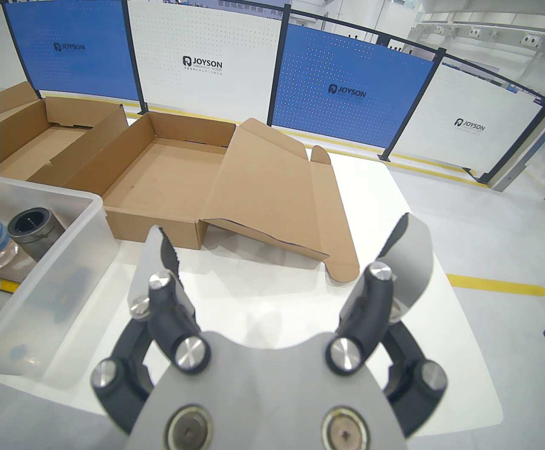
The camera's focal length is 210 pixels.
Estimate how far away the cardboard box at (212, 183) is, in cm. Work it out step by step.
Actual span ≈ 47.7 cm
Opposite edges: (91, 160), (343, 209)
Span in the image = √((343 - 91)² + (209 - 160)²) = 257 px
Depth = focal length · actual span / span in the image = 210 · 47.7 / 257 = 39.0 cm
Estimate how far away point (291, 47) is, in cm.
182.7
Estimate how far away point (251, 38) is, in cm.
180.2
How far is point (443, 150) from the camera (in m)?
2.301
